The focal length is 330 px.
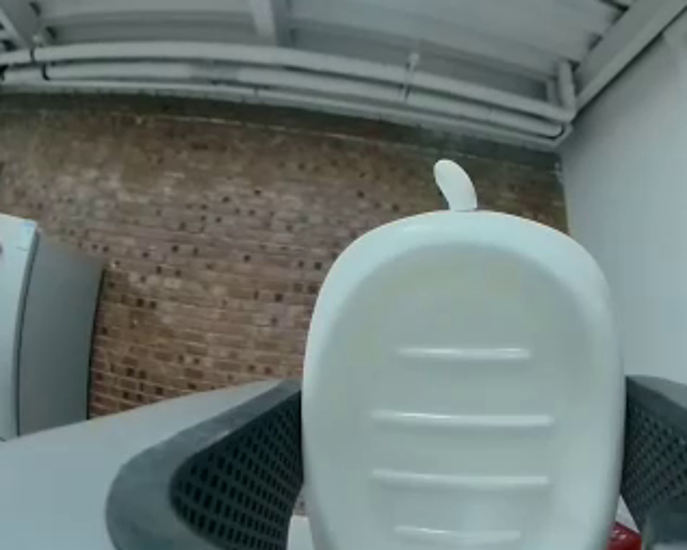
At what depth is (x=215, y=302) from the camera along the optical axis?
5.371ft

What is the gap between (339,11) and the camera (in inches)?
55.72

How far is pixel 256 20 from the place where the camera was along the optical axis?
136.2 centimetres

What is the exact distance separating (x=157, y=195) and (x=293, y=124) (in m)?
0.828

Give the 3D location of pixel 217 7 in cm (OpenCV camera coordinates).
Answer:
(-80.4, -140.7, 150.0)

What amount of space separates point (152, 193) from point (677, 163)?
2540mm

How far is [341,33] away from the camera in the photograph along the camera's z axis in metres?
1.564

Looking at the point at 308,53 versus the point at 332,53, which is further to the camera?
the point at 332,53

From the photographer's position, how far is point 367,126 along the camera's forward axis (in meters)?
1.777

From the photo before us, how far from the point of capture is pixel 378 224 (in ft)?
5.521

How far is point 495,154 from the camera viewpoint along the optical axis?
5.722 ft

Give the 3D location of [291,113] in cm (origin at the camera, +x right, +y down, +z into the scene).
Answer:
(-33.7, -90.3, 178.9)

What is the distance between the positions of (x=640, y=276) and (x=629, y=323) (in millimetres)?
239

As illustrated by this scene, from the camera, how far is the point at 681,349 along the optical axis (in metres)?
0.831

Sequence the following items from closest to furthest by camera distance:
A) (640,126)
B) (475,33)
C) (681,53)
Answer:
(681,53) < (640,126) < (475,33)

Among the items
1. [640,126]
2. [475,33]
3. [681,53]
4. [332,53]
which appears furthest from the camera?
[332,53]

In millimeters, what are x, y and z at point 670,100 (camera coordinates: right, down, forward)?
(1368, -738, 804)

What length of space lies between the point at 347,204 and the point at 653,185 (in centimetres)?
151.2

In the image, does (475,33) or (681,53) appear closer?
(681,53)

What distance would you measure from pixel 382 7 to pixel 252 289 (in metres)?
1.542

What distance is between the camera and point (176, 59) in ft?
4.953

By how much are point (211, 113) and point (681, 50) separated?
2.447 meters

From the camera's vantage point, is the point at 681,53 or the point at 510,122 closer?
the point at 681,53
